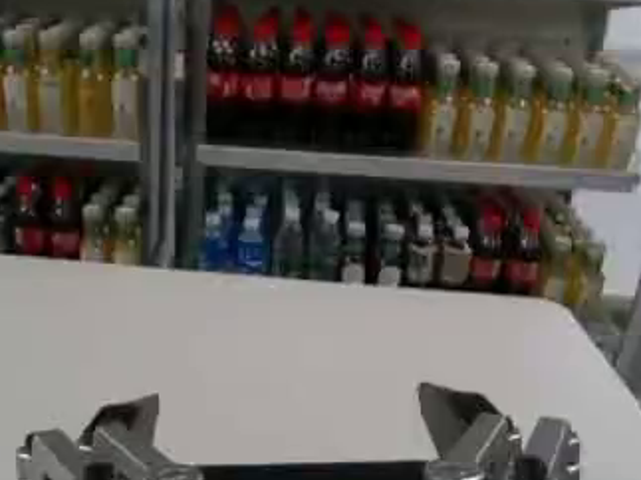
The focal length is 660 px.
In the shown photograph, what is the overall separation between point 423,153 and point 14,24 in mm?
880

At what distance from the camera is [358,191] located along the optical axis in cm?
155.7

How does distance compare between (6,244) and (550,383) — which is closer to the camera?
(550,383)

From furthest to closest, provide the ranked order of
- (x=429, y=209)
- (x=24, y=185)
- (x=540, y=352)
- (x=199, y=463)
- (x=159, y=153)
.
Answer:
(x=429, y=209) → (x=24, y=185) → (x=159, y=153) → (x=540, y=352) → (x=199, y=463)

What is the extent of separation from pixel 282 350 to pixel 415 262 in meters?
0.89

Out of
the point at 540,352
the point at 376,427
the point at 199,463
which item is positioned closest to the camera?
the point at 199,463

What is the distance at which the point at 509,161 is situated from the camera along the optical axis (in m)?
1.34

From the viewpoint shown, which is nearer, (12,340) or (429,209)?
(12,340)

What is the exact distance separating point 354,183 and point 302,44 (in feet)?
1.28

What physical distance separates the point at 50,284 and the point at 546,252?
1.09 m

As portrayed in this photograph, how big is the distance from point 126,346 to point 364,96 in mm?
892

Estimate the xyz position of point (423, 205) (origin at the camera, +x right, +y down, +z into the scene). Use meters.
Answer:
(0.232, -0.078, 1.524)

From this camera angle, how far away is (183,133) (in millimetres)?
1266

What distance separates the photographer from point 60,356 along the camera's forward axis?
47.6 centimetres

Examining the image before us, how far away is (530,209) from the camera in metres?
1.46

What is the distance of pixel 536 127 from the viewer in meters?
1.32

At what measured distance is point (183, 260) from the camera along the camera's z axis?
4.427ft

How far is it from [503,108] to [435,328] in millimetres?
833

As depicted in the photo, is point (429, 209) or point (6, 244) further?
point (429, 209)

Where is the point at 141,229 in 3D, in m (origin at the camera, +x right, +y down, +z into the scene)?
(-0.353, -0.021, 1.279)

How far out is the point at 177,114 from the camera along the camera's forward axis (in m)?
1.18

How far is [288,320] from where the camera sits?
1.838ft

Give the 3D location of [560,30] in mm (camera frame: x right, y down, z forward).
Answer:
(555, -484, 1582)
